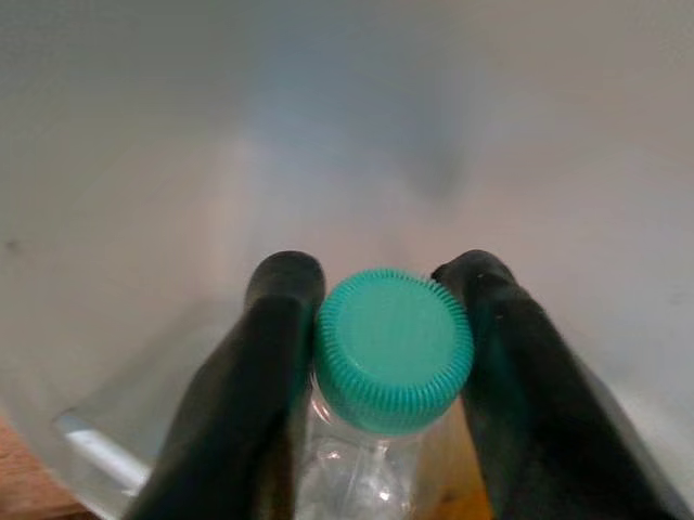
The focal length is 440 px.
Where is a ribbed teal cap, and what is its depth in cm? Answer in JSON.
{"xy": [394, 341], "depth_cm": 7.8}
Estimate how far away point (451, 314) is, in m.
0.081
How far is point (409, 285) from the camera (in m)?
0.086
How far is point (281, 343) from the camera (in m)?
0.067
